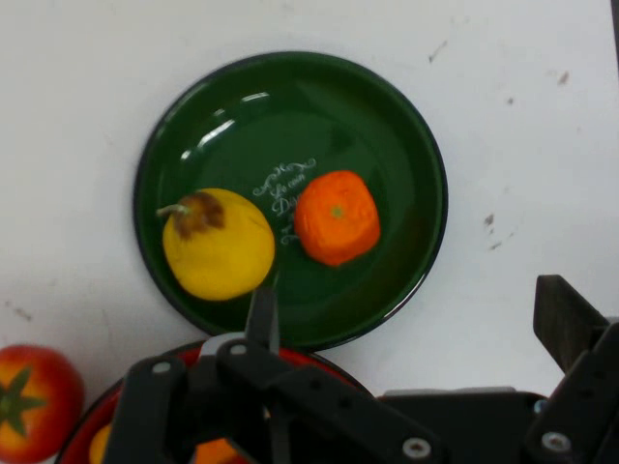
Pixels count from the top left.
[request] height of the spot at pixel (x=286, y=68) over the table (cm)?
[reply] 2.2 cm
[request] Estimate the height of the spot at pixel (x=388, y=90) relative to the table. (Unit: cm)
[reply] 2.9 cm
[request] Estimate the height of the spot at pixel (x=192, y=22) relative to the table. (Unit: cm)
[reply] 0.0 cm
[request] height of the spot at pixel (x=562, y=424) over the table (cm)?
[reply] 32.1 cm
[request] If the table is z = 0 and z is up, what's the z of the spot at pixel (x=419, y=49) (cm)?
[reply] 0.0 cm
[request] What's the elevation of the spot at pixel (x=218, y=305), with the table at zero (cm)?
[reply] 1.7 cm
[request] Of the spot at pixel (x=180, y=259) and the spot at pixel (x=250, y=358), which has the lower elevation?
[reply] the spot at pixel (x=180, y=259)
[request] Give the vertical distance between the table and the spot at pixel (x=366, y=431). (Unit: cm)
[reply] 32.2 cm
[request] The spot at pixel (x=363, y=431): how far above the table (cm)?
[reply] 32.2 cm
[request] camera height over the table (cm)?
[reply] 42.6 cm
